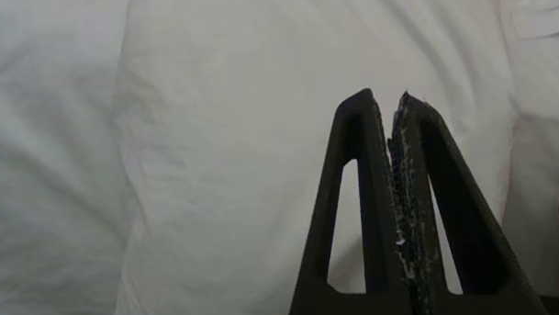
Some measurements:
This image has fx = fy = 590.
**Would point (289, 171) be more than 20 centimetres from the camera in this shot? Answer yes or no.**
Yes

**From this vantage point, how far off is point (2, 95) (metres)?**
0.569 metres

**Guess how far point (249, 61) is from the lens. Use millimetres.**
474 millimetres

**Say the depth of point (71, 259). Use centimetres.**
60.0 centimetres

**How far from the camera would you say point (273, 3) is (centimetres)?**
49.2 centimetres

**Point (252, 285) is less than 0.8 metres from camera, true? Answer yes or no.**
Yes

